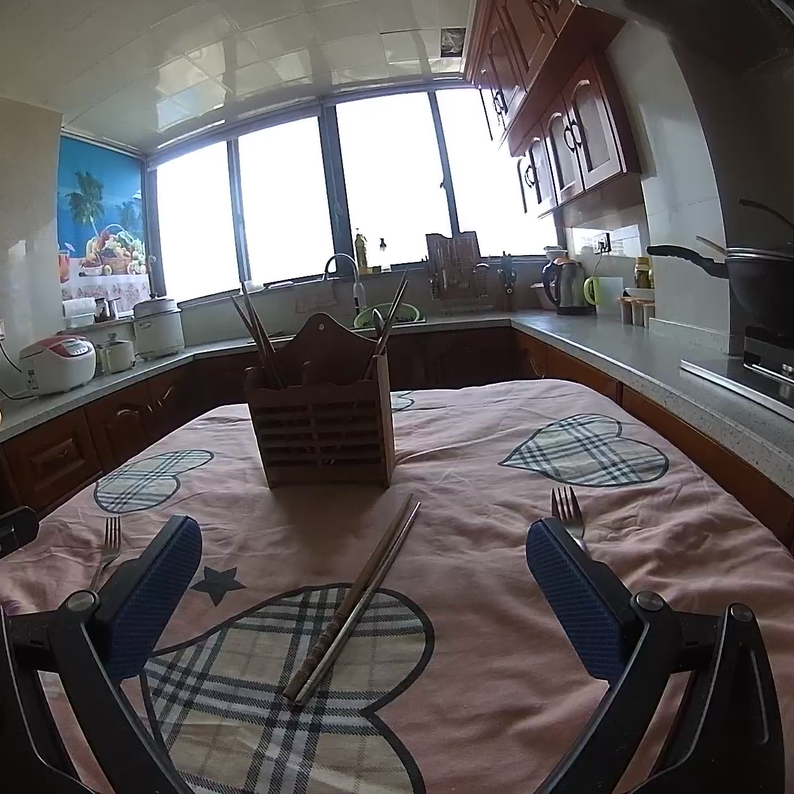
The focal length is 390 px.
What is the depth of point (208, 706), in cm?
16.3
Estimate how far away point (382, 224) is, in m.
2.15
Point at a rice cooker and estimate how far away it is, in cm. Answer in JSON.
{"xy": [157, 317], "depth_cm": 174.3}
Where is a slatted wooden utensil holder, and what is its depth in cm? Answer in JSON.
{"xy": [319, 431], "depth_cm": 41.0}
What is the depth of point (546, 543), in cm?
9.2
